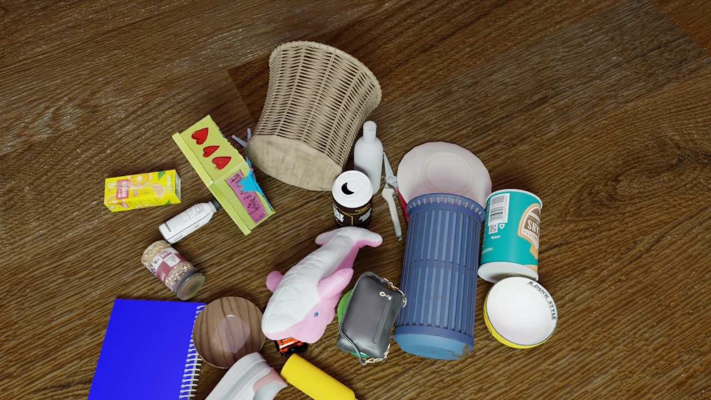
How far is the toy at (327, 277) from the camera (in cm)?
85.0
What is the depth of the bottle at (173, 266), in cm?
90.4
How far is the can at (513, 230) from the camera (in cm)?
90.7
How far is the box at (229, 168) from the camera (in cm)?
89.2
